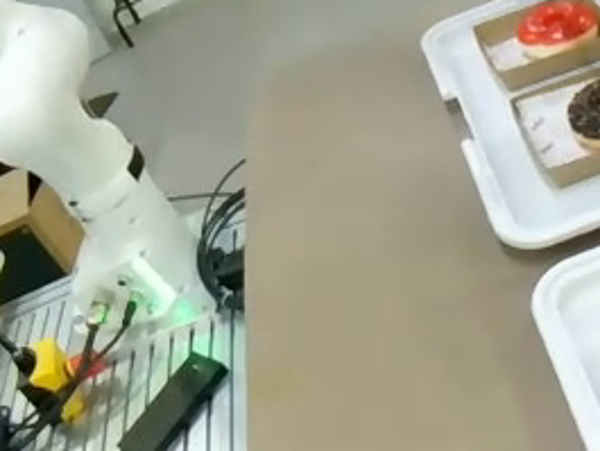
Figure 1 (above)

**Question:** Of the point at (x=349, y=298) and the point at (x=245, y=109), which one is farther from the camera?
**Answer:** It's the point at (x=245, y=109).

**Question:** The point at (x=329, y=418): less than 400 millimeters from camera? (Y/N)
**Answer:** N

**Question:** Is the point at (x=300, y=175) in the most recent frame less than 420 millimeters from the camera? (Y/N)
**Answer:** N

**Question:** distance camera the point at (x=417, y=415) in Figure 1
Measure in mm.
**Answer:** About 604 millimeters.

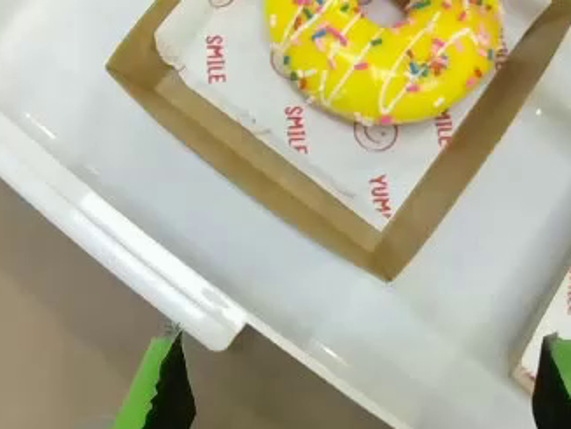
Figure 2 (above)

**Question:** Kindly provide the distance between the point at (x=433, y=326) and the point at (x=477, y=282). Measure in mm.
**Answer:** About 25 millimeters.

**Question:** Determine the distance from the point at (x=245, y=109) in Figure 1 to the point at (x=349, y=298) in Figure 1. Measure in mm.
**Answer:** They're about 2413 millimeters apart.

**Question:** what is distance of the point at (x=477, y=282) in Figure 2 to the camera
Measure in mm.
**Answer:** I'd say 246 millimeters.

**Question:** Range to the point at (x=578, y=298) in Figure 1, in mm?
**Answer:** Looks like 594 millimeters.

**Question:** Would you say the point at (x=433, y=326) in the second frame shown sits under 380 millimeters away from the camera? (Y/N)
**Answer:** Y

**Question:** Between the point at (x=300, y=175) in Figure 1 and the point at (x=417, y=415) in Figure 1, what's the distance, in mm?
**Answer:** I'd say 390 millimeters.

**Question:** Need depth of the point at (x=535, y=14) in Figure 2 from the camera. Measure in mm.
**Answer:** Maybe 244 millimeters.

